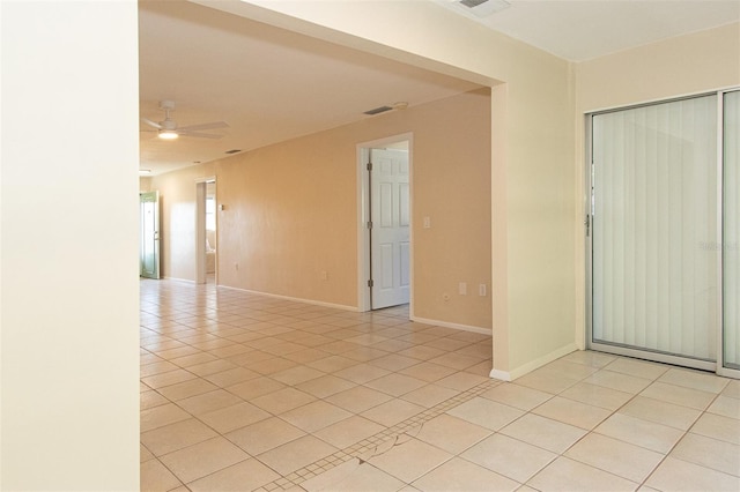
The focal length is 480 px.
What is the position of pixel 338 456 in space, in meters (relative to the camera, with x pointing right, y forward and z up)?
(-0.15, 2.25, -1.00)

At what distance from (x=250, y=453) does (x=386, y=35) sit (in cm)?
223

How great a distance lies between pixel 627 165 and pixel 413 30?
7.19 ft

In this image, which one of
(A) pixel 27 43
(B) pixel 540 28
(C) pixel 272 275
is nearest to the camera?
(A) pixel 27 43

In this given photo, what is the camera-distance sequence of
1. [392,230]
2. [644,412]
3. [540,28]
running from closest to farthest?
1. [644,412]
2. [540,28]
3. [392,230]

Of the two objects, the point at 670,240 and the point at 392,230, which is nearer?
the point at 670,240

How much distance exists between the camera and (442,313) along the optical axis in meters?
5.00

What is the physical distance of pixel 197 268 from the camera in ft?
30.4

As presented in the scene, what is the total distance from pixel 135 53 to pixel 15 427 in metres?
1.24

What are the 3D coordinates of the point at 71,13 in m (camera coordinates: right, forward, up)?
(-0.94, 1.49, 0.73)

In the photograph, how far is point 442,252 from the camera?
4.97m

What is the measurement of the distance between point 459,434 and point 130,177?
6.41 ft

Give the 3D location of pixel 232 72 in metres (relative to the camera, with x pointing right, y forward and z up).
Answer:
(-1.12, 3.88, 1.42)

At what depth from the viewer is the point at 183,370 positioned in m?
3.64

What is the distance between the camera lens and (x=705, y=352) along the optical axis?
3.42 metres

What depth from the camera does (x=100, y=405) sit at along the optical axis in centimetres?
155

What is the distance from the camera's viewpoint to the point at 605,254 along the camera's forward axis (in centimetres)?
392

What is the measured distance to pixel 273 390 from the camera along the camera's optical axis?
10.3 feet

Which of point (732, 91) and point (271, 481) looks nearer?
point (271, 481)

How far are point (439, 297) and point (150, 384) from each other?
2865 mm

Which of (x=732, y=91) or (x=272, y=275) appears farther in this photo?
(x=272, y=275)

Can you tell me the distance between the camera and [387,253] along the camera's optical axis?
6145 millimetres

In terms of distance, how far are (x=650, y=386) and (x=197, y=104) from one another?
15.2ft
